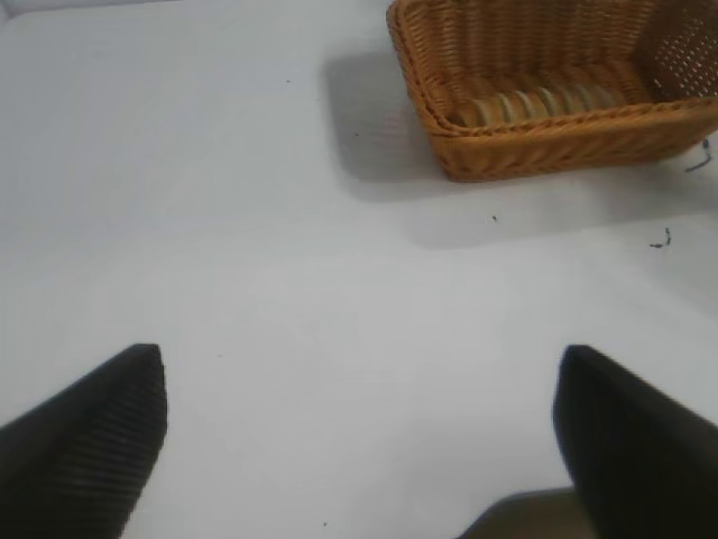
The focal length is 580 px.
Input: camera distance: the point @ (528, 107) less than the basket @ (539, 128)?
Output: no
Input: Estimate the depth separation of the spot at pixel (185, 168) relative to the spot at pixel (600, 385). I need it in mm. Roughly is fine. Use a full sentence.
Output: The depth gap between the spot at pixel (600, 385) and the farther spot at pixel (185, 168) is 357 millimetres.
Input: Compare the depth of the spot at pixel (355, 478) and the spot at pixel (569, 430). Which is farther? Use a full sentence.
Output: Given the spot at pixel (355, 478) and the spot at pixel (569, 430), the farther one from the lens is the spot at pixel (355, 478).
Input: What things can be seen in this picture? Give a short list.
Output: A brown woven basket, a white tabletop, dark gripper fingers
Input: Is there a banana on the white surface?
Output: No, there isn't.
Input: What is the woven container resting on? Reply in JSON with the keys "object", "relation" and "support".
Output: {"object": "woven basket", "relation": "on", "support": "white table"}
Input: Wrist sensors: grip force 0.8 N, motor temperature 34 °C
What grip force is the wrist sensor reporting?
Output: 0.8 N
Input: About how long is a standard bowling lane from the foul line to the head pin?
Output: A standard bowling lane is about 18 metres (60 feet) from the foul line to the head pin.
